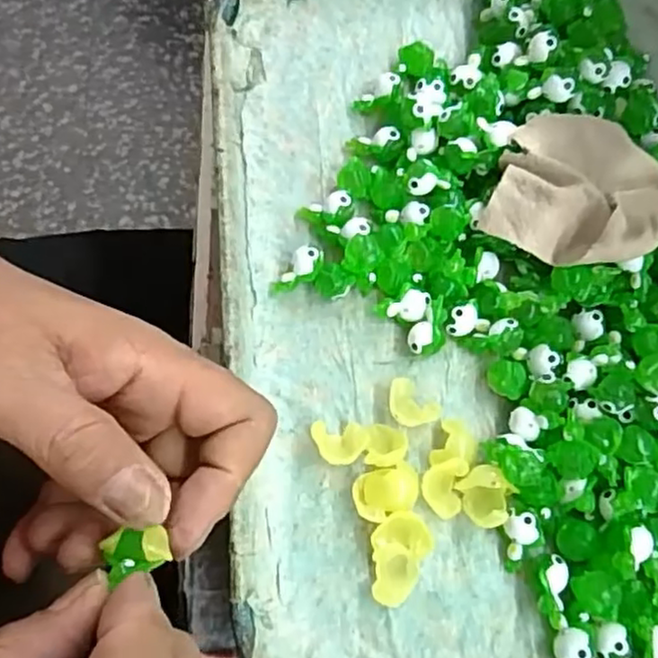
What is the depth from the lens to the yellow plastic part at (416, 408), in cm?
28.6
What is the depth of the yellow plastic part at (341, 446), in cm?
27.9
